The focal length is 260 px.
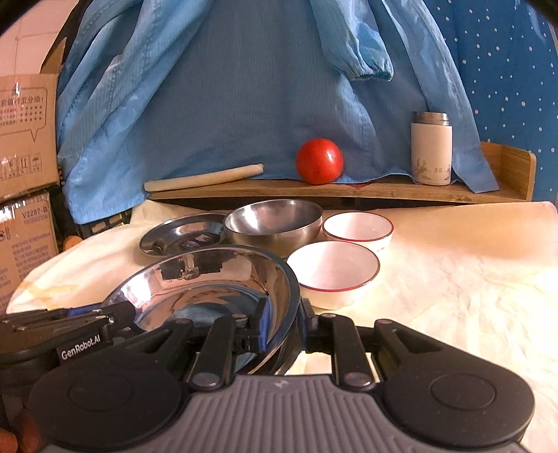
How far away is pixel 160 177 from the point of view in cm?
46.3

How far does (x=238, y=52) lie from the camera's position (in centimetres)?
36.4

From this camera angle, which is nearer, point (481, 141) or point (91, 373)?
point (91, 373)

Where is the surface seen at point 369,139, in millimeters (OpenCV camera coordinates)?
(137, -165, 375)

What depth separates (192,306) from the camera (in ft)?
0.610

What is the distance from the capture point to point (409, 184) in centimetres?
34.8

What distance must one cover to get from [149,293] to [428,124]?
39.2cm

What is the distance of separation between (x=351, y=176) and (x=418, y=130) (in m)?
0.130

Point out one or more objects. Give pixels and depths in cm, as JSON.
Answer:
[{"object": "wooden shelf", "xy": [384, 190], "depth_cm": 33.5}, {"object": "tomato", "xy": [319, 161], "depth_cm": 35.2}, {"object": "pale rolling pin", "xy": [206, 179], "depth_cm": 43.8}, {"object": "white flask", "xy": [431, 150], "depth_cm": 31.2}]

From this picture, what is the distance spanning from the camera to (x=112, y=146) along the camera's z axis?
1.143 ft

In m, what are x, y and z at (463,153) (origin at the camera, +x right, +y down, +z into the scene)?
(0.293, -0.145, 0.329)

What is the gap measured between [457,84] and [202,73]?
43.9 centimetres

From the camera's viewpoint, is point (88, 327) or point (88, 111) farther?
point (88, 111)

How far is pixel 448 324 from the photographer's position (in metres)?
0.185

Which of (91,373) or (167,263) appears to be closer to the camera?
(91,373)

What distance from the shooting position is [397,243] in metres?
0.328

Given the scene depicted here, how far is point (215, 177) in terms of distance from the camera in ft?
1.434

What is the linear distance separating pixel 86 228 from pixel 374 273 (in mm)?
484
